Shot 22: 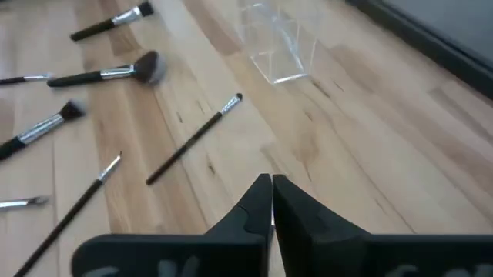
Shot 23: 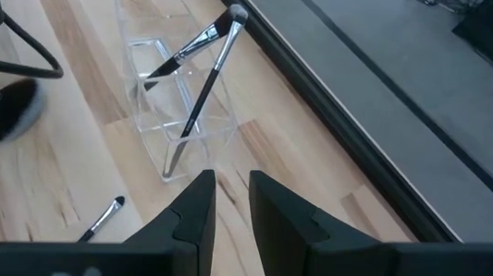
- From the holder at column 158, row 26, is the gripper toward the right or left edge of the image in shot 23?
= right
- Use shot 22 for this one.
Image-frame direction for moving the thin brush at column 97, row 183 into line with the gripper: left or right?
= right
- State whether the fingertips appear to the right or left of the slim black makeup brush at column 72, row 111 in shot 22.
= right
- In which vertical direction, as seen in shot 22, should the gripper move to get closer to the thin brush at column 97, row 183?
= down
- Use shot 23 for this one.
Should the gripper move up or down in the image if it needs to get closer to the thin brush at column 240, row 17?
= up
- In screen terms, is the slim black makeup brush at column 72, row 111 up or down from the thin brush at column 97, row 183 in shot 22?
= up
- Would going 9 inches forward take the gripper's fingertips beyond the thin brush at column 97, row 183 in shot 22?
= Yes.
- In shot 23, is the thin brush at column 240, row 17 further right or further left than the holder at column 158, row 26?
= right
